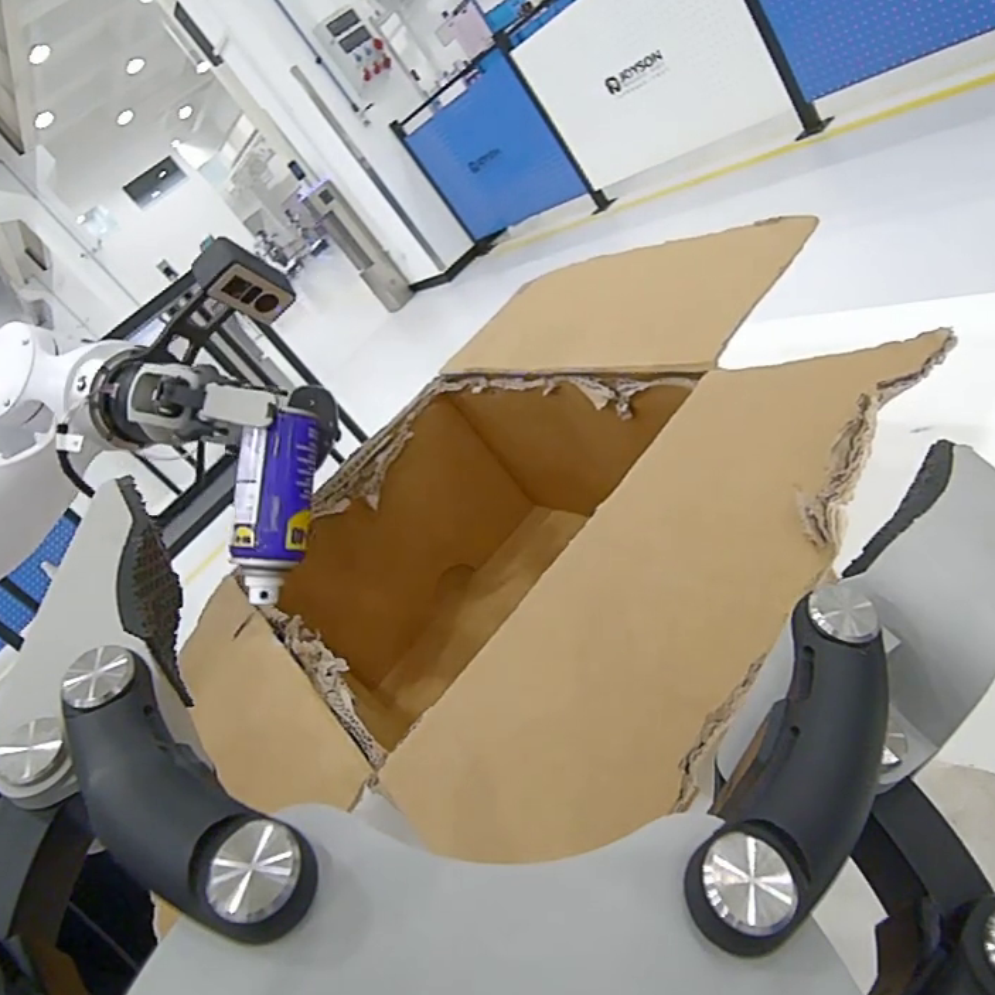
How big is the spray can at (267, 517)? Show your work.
Actual span ≈ 12.1 cm
Edges: (250, 599), (292, 406)
Span in the image = √((292 - 250)² + (599 - 406)²) = 198 px
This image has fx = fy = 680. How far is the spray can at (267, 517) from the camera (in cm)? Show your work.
Depth = focal length × actual span / span in the image = 680 × 12.1 / 198 = 41.6 cm
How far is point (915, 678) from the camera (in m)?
0.08
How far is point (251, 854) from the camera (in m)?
0.06
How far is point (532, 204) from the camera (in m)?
4.58
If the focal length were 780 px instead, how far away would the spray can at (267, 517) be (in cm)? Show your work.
Depth = focal length × actual span / span in the image = 780 × 12.1 / 198 = 47.7 cm
